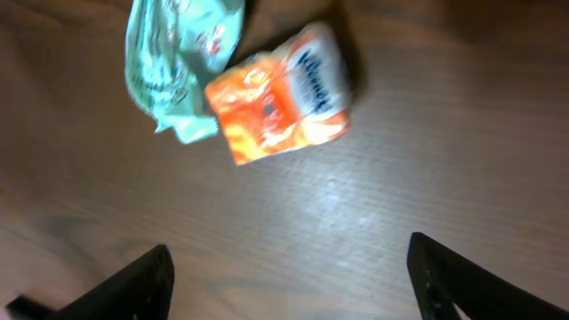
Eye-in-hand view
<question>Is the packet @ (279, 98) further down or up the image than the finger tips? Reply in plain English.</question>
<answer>In the image, the packet @ (279, 98) appears further up.</answer>
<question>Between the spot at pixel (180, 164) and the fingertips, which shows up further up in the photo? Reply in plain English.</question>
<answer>In the photo, the spot at pixel (180, 164) appears further up.</answer>
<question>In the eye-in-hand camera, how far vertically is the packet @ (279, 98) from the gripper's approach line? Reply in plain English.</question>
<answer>You need 3.9 cm up.</answer>
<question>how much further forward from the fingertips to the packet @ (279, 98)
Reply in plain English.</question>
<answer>Approx. 7.0 cm.</answer>
